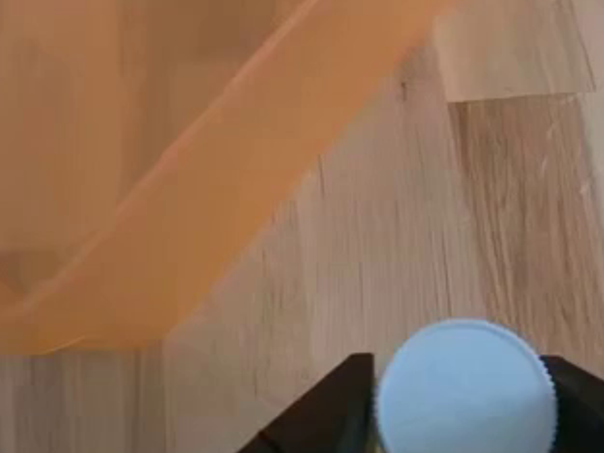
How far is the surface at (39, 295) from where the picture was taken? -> Approx. 15.6 centimetres.
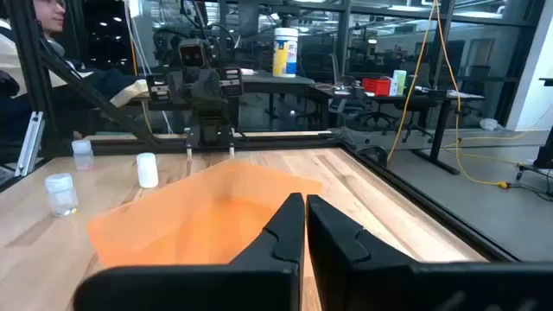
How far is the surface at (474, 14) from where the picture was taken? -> Approx. 369.4 centimetres.
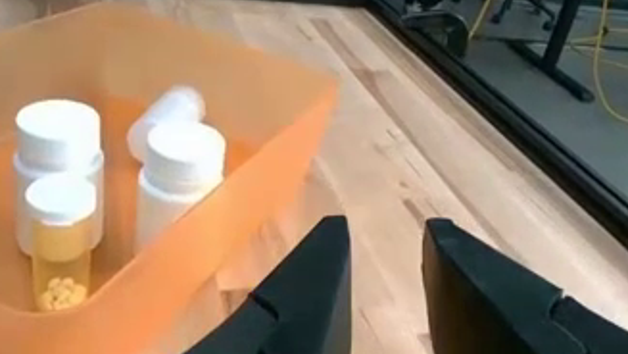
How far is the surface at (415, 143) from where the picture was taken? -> Approx. 48.3 centimetres.
